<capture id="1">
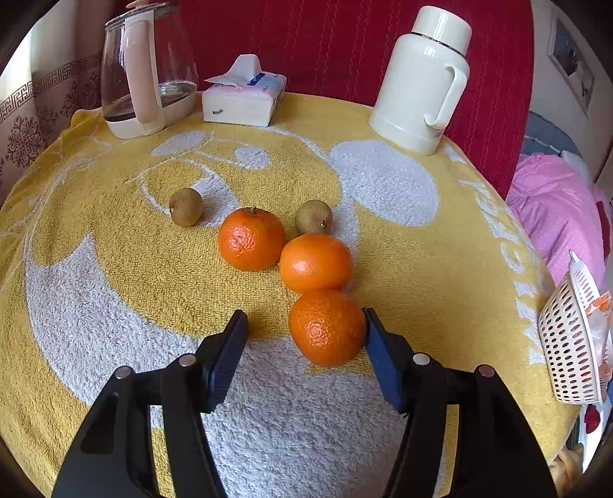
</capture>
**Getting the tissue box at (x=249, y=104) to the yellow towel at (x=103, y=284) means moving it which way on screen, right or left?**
Left.

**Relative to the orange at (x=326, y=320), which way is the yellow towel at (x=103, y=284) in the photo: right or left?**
Left.

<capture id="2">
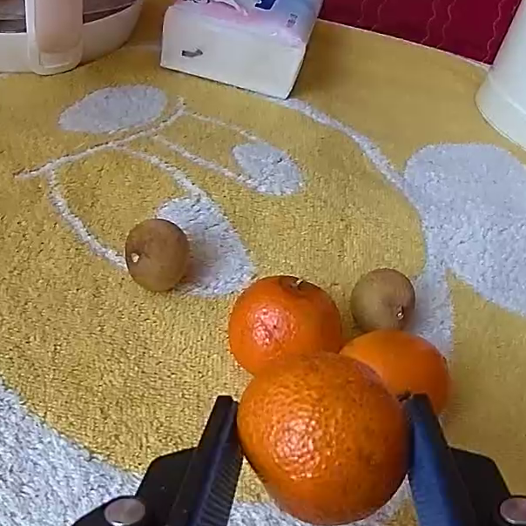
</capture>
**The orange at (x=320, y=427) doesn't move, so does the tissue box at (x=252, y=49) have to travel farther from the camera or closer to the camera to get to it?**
Closer.

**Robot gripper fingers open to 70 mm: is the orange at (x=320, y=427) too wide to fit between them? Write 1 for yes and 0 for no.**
0

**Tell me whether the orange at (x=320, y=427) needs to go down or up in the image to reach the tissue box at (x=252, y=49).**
Up.

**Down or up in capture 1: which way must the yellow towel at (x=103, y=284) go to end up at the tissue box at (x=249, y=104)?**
Up.

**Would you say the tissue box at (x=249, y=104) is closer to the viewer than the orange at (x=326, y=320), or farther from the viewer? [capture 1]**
Farther.

